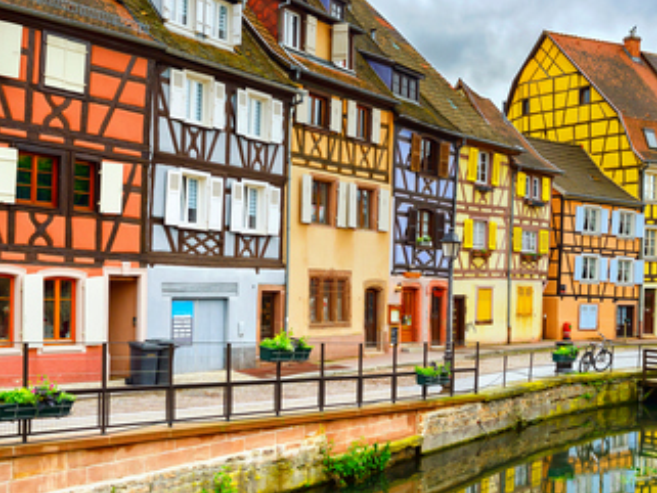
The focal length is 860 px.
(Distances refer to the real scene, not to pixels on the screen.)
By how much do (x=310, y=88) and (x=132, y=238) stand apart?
7.56 m

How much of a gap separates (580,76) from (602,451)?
24912 mm

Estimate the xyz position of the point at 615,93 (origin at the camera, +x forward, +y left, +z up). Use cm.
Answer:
(4106, -1415, 759)

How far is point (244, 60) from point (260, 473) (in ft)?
37.9

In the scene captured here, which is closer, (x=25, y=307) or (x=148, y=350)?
(x=148, y=350)

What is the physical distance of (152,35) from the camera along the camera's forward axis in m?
19.3

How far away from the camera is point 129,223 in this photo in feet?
62.7

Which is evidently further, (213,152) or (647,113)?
(647,113)

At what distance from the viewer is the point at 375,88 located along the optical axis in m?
26.5

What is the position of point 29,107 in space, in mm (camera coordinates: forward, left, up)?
(17257, 5576, 2618)

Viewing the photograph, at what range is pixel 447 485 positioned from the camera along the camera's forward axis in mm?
16591

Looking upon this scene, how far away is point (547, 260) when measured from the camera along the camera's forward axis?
118 ft

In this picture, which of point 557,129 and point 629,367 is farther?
point 557,129

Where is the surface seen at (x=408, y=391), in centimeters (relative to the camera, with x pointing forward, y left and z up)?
(1811, -173, -311)

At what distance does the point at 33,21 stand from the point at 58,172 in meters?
2.88

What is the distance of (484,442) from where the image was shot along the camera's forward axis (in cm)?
1967

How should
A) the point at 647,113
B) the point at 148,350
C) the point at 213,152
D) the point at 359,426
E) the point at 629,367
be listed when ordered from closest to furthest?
the point at 148,350
the point at 359,426
the point at 213,152
the point at 629,367
the point at 647,113

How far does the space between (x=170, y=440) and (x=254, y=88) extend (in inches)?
459

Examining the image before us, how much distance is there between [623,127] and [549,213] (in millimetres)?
6981

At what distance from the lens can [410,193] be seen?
28274 mm

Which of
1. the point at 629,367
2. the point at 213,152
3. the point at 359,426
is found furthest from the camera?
the point at 629,367

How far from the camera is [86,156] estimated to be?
18.3 meters

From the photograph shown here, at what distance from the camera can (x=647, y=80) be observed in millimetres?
43862
